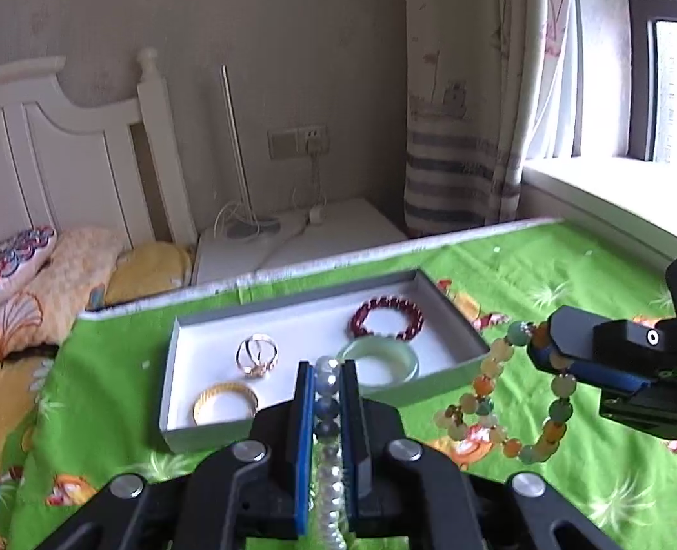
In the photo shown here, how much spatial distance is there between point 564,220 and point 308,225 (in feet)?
2.15

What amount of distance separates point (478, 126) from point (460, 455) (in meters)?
0.79

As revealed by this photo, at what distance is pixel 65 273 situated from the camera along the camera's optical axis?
31.27 inches

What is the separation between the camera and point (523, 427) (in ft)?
0.93

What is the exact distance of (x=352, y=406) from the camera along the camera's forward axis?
0.09 m

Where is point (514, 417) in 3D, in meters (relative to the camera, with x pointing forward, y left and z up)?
(0.295, -0.148, -0.118)

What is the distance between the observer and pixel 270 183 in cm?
114.7

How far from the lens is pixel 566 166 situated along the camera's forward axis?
2.335 feet

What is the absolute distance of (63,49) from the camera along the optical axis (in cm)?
79.4

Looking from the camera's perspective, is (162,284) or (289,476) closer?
(289,476)

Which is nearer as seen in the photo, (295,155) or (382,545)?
(382,545)

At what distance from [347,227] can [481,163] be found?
38.3 cm

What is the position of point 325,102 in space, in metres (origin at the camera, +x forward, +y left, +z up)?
(1.083, 0.035, 0.502)

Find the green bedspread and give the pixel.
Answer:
(555, 472)

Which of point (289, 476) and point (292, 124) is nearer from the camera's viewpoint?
point (289, 476)

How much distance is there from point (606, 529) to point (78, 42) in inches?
54.37

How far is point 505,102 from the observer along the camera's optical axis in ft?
2.15

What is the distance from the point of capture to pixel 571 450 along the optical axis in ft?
0.83
